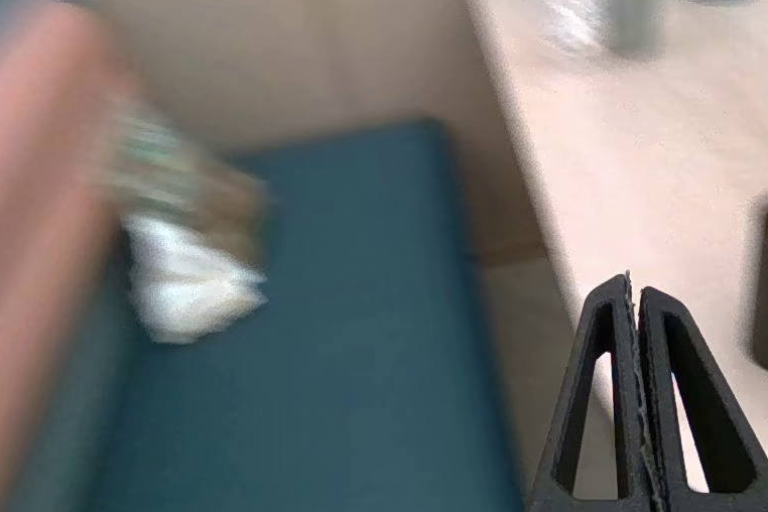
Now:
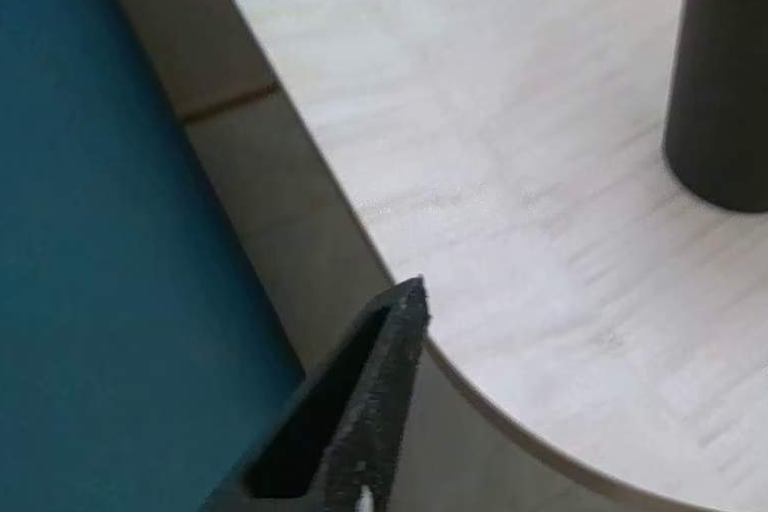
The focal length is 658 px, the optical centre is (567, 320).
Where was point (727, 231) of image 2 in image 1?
[766, 382]
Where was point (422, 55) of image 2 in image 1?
[631, 266]
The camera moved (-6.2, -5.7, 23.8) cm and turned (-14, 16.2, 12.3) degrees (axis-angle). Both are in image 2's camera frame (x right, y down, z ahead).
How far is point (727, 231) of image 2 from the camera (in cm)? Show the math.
In image 1: (766, 382)
Lens distortion: small
With the camera's turn undone = (766, 382) rotated by (14, -16.2, -12.3) degrees = (567, 198)
Disparity in x = 567 − 727 = -160 px
Pixels from centre = 567 − 567 = 0 px
Depth = (focal length × move right − pixels from centre × move ahead) / disparity = (658 × (-6.2) − 0 × 23.8) / (-160) = (-4079.6 − 0) / (-160) = -4079.6 / (-160) = 25.5 cm
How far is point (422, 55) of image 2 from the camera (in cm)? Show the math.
In image 1: (631, 266)
Lens distortion: small
With the camera's turn undone = (631, 266) rotated by (14, -16.2, -12.3) degrees = (410, 103)
Disparity in y = 103 − 55 = 48 px
Pixels from centre = 103 − 320 = -217 px
Depth = (focal length × move down − pixels from centre × move ahead) / disparity = (658 × (-5.7) − (-217) × 23.8) / 48 = (-3750.6 − (-5164.6)) / 48 = 1414 / 48 = 29.5 cm
